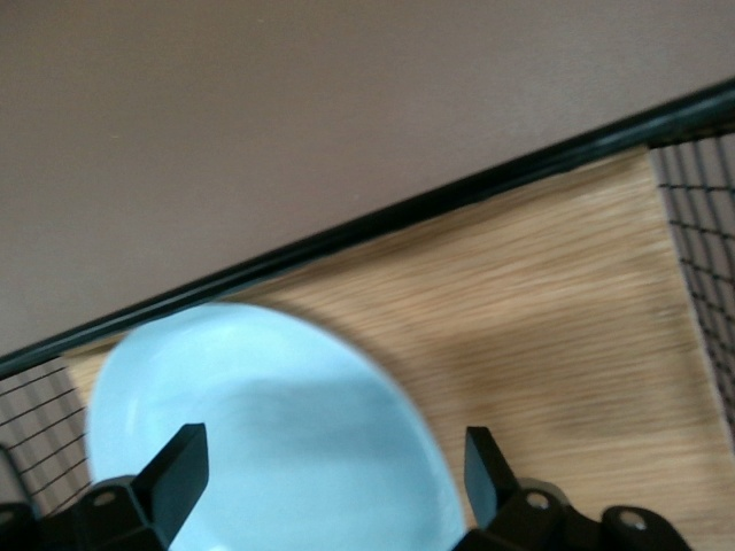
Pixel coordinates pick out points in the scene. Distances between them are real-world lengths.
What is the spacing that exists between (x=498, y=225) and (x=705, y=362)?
0.082m

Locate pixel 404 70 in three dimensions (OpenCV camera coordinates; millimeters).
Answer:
(24, -144, 307)

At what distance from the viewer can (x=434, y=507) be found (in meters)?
0.188

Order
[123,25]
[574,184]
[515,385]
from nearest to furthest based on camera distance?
1. [574,184]
2. [515,385]
3. [123,25]

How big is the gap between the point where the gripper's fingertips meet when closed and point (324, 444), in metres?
0.040

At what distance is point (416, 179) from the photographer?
1.051ft

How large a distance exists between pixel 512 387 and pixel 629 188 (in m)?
0.081

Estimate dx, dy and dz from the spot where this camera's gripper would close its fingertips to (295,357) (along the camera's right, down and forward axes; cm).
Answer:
(-2.2, -2.5, 2.9)

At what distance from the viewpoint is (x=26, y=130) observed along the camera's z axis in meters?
0.428

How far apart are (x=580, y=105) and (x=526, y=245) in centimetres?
17.6

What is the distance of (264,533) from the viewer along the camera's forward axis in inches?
8.70

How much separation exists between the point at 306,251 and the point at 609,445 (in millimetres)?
135

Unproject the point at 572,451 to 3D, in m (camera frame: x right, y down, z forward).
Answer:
(0.077, 0.066, 0.167)

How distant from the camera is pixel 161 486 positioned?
116 millimetres

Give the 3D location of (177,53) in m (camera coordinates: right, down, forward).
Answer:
(-0.158, -0.183, 0.359)

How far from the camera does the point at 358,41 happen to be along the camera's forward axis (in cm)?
31.2

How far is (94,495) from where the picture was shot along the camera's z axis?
107 millimetres

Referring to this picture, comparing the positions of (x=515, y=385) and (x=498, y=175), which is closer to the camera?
(x=498, y=175)

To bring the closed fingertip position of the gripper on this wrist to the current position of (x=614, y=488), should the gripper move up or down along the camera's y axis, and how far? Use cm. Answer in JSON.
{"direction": "down", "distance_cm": 2.0}

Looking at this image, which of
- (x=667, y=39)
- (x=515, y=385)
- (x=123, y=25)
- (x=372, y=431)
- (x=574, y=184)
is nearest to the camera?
(x=574, y=184)

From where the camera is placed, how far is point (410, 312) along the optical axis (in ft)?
0.570

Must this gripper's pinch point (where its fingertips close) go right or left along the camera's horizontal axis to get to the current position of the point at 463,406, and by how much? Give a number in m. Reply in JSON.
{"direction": "right", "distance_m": 0.048}

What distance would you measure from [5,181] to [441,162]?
44.9 centimetres

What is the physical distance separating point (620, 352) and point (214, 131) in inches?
13.20

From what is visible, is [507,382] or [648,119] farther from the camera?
[507,382]

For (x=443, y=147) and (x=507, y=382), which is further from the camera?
(x=443, y=147)

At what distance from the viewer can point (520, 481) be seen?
119 millimetres
